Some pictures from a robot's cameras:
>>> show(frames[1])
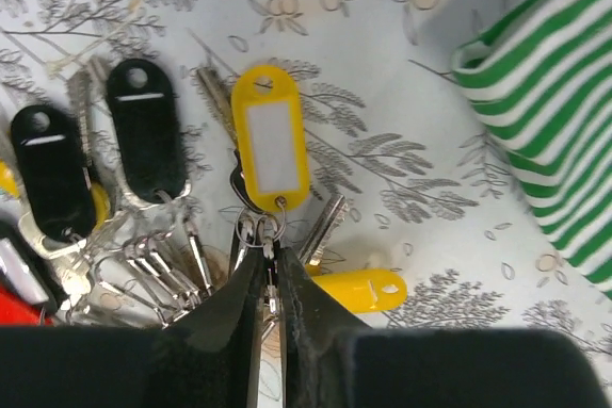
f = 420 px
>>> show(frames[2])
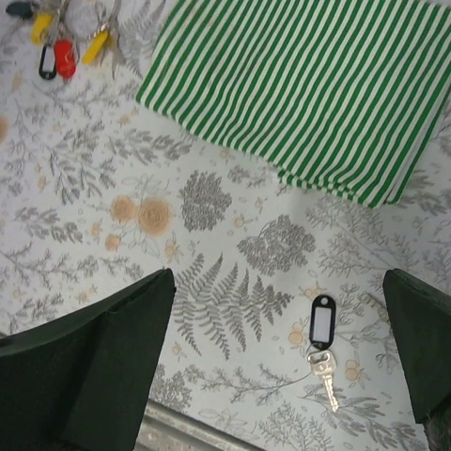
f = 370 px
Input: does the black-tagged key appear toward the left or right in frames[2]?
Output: right
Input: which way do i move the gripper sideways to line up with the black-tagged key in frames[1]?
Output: left
